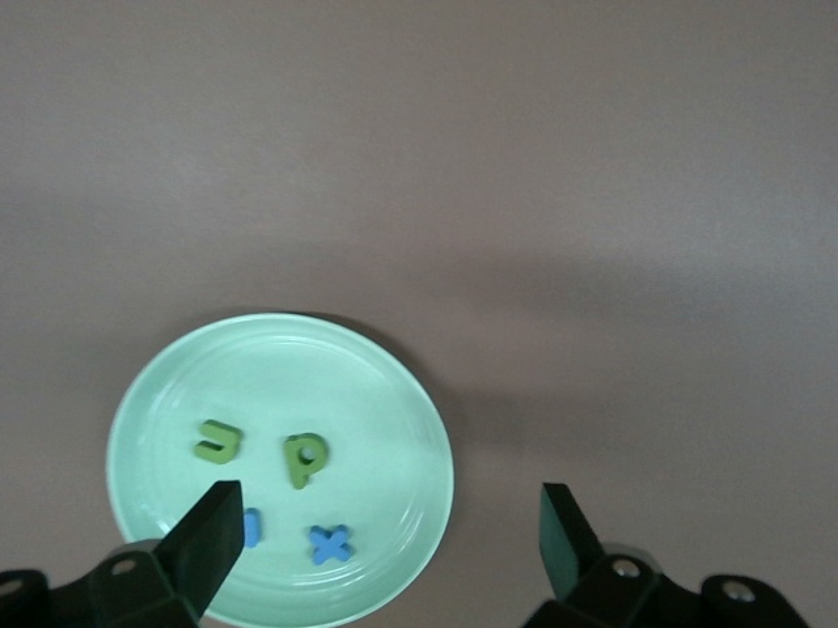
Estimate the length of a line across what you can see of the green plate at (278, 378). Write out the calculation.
True size ≈ 19.8 cm
Opposite edges: (159, 356), (409, 583)
Size in pixels = √((409 - 159)² + (583 - 356)²) = 338 px
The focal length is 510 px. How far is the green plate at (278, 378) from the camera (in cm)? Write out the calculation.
Distance = focal length · true size / size in pixels = 510 · 19.8 / 338 = 29.9 cm
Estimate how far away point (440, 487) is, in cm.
30.1
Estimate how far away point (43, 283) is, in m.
0.30
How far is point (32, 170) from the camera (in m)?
0.28
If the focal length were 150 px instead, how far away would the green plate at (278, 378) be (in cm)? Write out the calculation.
Distance = focal length · true size / size in pixels = 150 · 19.8 / 338 = 8.8 cm
